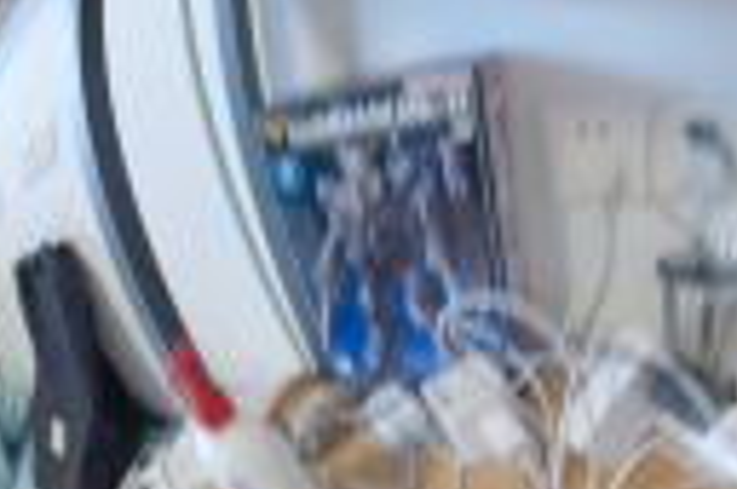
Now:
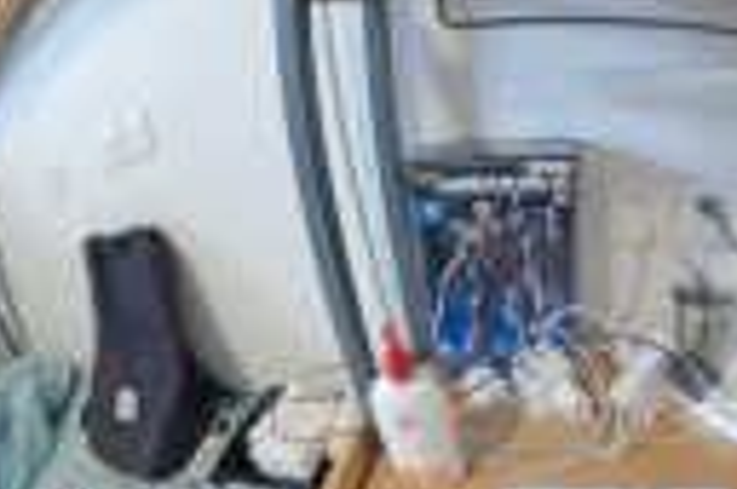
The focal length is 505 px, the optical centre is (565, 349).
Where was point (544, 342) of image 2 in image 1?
[466, 351]
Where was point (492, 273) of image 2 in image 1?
[379, 255]
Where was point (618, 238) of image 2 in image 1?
[571, 192]
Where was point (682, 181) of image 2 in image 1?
[659, 100]
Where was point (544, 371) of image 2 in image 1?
[463, 395]
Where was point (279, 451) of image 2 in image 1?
out of view
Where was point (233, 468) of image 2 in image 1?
out of view
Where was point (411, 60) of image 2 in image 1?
out of view
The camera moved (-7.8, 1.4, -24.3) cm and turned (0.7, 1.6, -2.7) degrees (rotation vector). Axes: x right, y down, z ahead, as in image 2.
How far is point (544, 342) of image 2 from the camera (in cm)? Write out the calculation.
Same point in image 1: (466, 351)
Lens distortion: small
With the camera's turn undone = (466, 351) rotated by (-0.7, -1.6, 2.7) degrees = (451, 352)
Parallax in x = 451 - 544 = -93 px
Pixels from centre = 451 - 565 = -114 px
Depth = (focal length × move right - pixels from centre × move ahead) / parallax = (505 × (-7.8) - (-114) × (-24.3)) / (-93) = (-3939 - 2770.2) / (-93) = -6709.2 / (-93) = 72.1 cm
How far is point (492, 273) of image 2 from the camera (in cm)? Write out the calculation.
Same point in image 1: (379, 255)
Lens distortion: too large to triangulate
Depth by eye ≈ 67.6 cm
